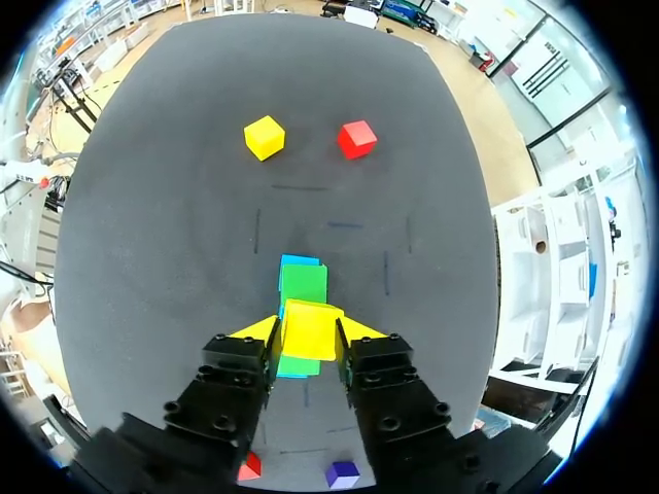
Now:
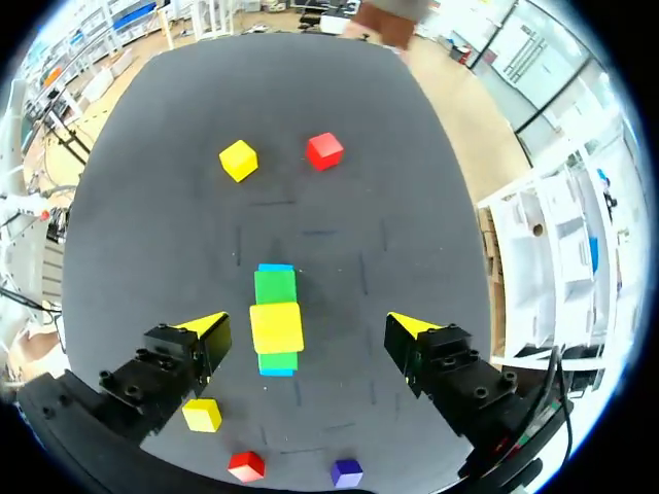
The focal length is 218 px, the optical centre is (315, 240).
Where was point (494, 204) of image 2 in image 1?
[500, 214]
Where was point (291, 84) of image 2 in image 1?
[322, 68]
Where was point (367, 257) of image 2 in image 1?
[391, 256]
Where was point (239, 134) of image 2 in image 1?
[265, 110]
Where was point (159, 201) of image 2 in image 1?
[169, 174]
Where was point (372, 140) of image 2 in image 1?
[402, 135]
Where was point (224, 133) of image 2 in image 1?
[248, 109]
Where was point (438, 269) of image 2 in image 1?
[456, 274]
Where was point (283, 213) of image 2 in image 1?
[309, 200]
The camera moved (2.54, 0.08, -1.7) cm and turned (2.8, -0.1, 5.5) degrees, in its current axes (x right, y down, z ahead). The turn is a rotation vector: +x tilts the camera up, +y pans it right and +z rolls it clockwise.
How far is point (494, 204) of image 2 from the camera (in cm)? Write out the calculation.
In image 1: (500, 214)
Lens distortion: too large to triangulate
Estimated depth ≈ 108.4 cm
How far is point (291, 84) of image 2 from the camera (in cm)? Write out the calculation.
In image 1: (322, 68)
Lens distortion: too large to triangulate
Estimated depth ≈ 29.4 cm
